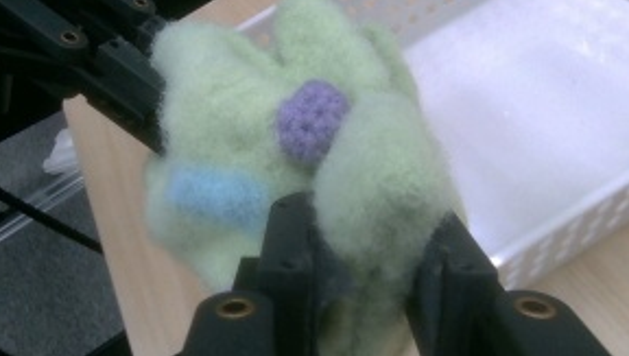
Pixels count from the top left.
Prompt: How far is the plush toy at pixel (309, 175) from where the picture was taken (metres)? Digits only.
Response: 0.096

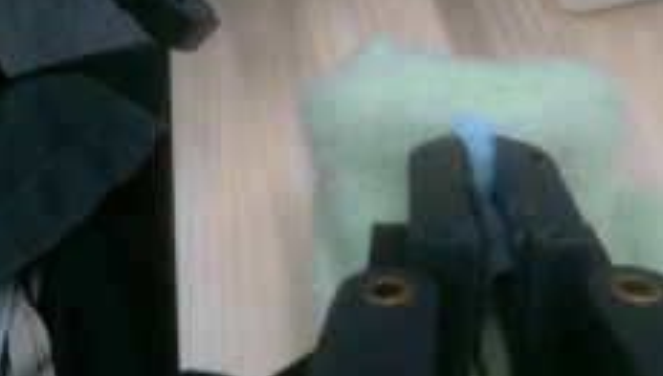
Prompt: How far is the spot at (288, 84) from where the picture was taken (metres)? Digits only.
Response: 0.213

